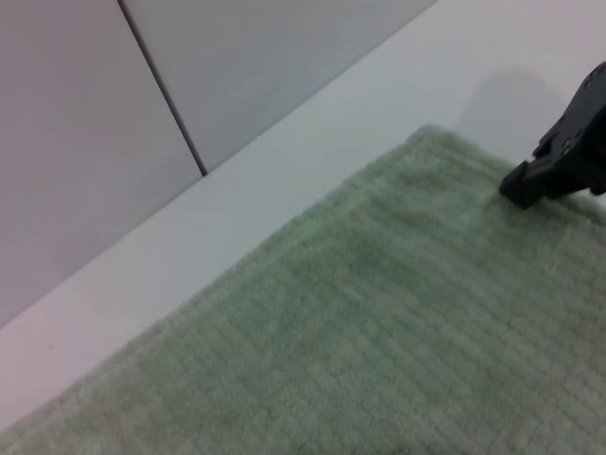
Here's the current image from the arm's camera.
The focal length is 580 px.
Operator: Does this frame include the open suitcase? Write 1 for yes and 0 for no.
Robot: 0
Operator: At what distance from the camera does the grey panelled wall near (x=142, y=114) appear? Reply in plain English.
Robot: It's 36.7 centimeters away.
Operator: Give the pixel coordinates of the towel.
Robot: (x=379, y=331)
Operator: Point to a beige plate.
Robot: I can't spot any beige plate.
